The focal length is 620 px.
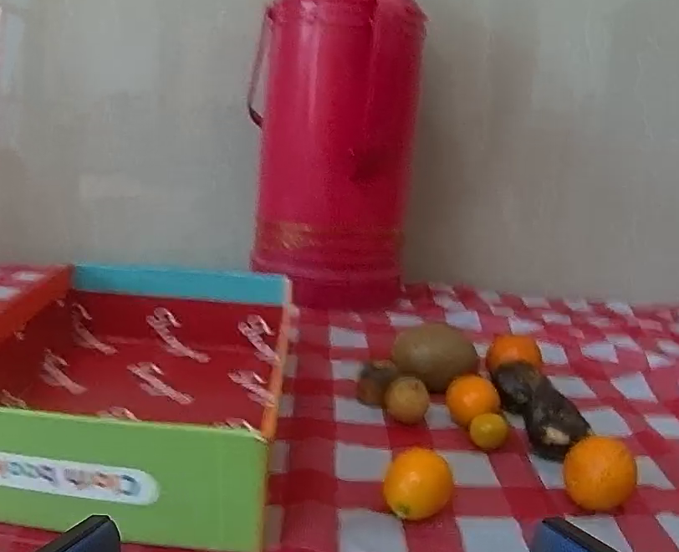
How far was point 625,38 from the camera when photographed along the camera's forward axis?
662 millimetres

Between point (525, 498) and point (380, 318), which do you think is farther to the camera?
point (380, 318)

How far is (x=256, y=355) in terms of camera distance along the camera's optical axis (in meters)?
0.436

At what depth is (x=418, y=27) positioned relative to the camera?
0.535 metres

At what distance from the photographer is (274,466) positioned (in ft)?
0.988

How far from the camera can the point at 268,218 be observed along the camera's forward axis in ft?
1.867

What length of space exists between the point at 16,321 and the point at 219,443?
0.202 metres

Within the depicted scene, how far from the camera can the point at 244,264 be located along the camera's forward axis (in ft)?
2.303

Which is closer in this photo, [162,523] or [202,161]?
[162,523]

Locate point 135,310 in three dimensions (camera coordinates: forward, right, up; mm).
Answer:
(441, -149, -23)

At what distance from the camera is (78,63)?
2.114ft

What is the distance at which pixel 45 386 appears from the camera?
13.93 inches

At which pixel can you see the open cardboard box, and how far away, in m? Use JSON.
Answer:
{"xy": [94, 472], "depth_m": 0.216}

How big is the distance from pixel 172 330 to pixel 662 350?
0.450m

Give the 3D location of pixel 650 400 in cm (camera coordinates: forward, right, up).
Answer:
(42.8, 23.8, -8.8)

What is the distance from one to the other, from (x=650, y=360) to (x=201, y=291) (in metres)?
0.380

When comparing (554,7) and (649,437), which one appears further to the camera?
(554,7)

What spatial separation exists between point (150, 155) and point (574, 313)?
49.3 cm
